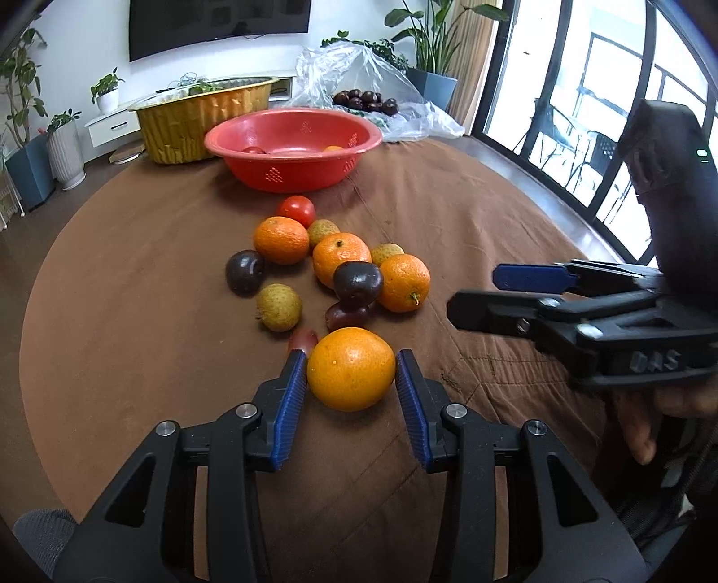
Q1. So how far is point x=248, y=453 from point x=339, y=234?
A. 0.145 meters B. 0.046 meters C. 0.082 meters
A1. A

Q2. i need the depth for point x=248, y=453
A. 0.030 meters B. 0.129 meters C. 0.062 meters D. 0.266 meters
A2. C

Q3. What's the range from the camera to point x=429, y=458?
A. 0.118 meters B. 0.065 meters
A3. B

Q4. depth of point x=431, y=404
A. 0.043 meters B. 0.082 meters
A4. B

Q5. depth of point x=409, y=337
A. 0.170 meters B. 0.711 meters C. 0.083 meters D. 0.348 meters
A5. A

